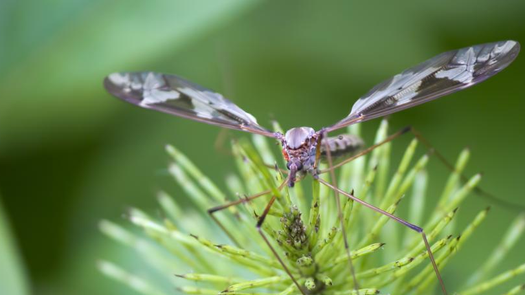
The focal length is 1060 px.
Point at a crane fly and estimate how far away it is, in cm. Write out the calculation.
Pixel: (318, 140)
Endpoints: (107, 90), (511, 62)
Span in the image = √((511 − 107)² + (90 − 62)²) = 405 px
Actual span ≈ 5.4 cm
Depth = focal length × actual span ÷ span in the image = 1060 × 5.4 ÷ 405 = 14.1 cm
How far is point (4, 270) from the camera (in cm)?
19.3
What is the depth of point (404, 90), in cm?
14.2
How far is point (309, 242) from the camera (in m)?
0.13
